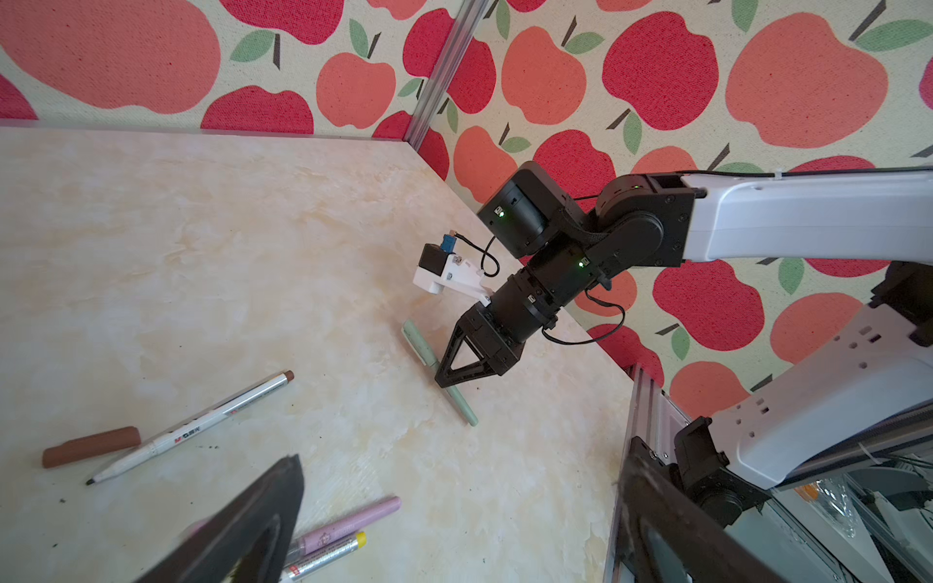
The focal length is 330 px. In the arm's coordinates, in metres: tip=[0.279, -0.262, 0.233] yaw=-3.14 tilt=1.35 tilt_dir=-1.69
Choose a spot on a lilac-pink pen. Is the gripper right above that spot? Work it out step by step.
Lilac-pink pen: at (349, 522)
Where the gripper would land: below the picture
Error right in the picture ≈ 0.023 m
Error up in the picture ≈ 0.042 m
Picture right, in the arm's axes = (cos(yaw), sin(yaw)) = (cos(-3.14), sin(-3.14)) = (-1.000, -0.002)
Picture up, in the arm's axes = (-sin(yaw), cos(yaw)) = (0.002, -1.000)
Move = error right * picture right + error up * picture up = 0.023 * (-1.000, -0.002) + 0.042 * (0.002, -1.000) = (-0.023, -0.042) m
Goal = tip + move = (0.279, -0.262) + (-0.023, -0.042) = (0.256, -0.304) m
Distance to move = sqrt((-0.023)^2 + (-0.042)^2) = 0.048 m
Lined up (within 0.02 m)? 0.048 >= 0.02, so no
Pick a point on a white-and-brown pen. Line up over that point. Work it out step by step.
White-and-brown pen: at (192, 429)
Where the gripper would land: below the picture
Error right in the picture ≈ -0.105 m
Error up in the picture ≈ 0.080 m
Picture right, in the arm's axes = (cos(yaw), sin(yaw)) = (cos(-3.14), sin(-3.14)) = (-1.000, -0.002)
Picture up, in the arm's axes = (-sin(yaw), cos(yaw)) = (0.002, -1.000)
Move = error right * picture right + error up * picture up = -0.105 * (-1.000, -0.002) + 0.080 * (0.002, -1.000) = (0.105, -0.080) m
Goal = tip + move = (0.279, -0.262) + (0.105, -0.080) = (0.384, -0.342) m
Distance to move = sqrt(0.105^2 + (-0.080)^2) = 0.132 m
Lined up before the move (within 0.02 m)? 0.132 >= 0.02, so no
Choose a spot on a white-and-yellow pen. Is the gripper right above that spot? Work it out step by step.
White-and-yellow pen: at (323, 555)
Where the gripper would land: below the picture
Error right in the picture ≈ 0.009 m
Error up in the picture ≈ 0.022 m
Picture right, in the arm's axes = (cos(yaw), sin(yaw)) = (cos(-3.14), sin(-3.14)) = (-1.000, -0.002)
Picture up, in the arm's axes = (-sin(yaw), cos(yaw)) = (0.002, -1.000)
Move = error right * picture right + error up * picture up = 0.009 * (-1.000, -0.002) + 0.022 * (0.002, -1.000) = (-0.009, -0.022) m
Goal = tip + move = (0.279, -0.262) + (-0.009, -0.022) = (0.270, -0.284) m
Distance to move = sqrt((-0.009)^2 + (-0.022)^2) = 0.024 m
Lined up (within 0.02 m)? 0.024 >= 0.02, so no
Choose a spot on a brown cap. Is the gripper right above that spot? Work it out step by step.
Brown cap: at (91, 447)
Where the gripper would land: below the picture
Error right in the picture ≈ -0.150 m
Error up in the picture ≈ 0.058 m
Picture right, in the arm's axes = (cos(yaw), sin(yaw)) = (cos(-3.14), sin(-3.14)) = (-1.000, -0.002)
Picture up, in the arm's axes = (-sin(yaw), cos(yaw)) = (0.002, -1.000)
Move = error right * picture right + error up * picture up = -0.150 * (-1.000, -0.002) + 0.058 * (0.002, -1.000) = (0.150, -0.058) m
Goal = tip + move = (0.279, -0.262) + (0.150, -0.058) = (0.429, -0.320) m
Distance to move = sqrt(0.150^2 + (-0.058)^2) = 0.161 m
Lined up (within 0.02 m)? 0.161 >= 0.02, so no
